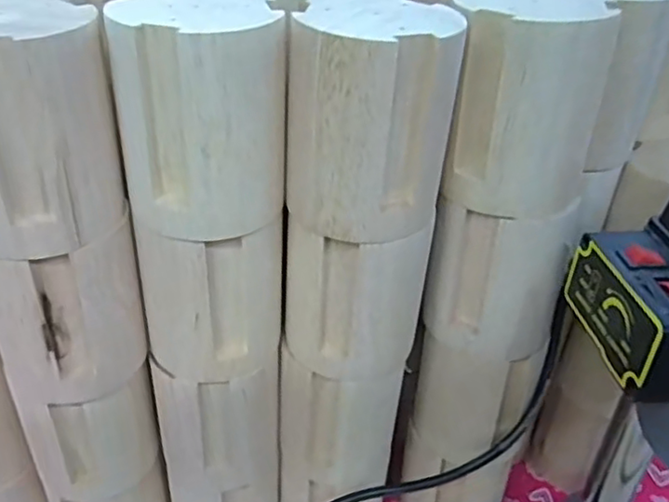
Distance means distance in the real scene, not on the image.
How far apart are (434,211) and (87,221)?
17.7cm

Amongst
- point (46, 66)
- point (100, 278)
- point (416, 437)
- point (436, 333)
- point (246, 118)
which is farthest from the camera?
point (416, 437)

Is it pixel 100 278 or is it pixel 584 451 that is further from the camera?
pixel 584 451

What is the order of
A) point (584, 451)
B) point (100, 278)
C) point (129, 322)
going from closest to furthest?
point (100, 278) → point (129, 322) → point (584, 451)

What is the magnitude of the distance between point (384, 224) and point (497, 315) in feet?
0.34

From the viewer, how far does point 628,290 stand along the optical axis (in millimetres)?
289

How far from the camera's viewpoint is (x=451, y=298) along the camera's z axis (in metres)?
0.37

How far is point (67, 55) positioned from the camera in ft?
0.80

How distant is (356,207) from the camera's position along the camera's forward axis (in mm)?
292

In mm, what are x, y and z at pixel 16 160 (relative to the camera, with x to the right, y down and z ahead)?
(-135, -38, 259)

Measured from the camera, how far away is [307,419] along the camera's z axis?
0.40 metres

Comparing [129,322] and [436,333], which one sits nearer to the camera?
[129,322]

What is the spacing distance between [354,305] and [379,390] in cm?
7.0

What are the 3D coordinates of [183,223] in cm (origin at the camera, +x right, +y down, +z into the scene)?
(-7.1, -1.3, 29.0)

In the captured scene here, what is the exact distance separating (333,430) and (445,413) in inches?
3.22

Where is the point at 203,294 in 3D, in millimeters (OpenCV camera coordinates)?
(-68, 22, 318)

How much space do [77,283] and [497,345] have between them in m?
0.24

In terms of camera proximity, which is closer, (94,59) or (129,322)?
(94,59)

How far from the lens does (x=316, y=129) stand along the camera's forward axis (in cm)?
27.9

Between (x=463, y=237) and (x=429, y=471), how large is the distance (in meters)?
0.19

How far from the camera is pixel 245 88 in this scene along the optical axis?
261 mm

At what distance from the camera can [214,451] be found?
1.282ft

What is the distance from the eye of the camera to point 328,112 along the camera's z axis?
0.887ft
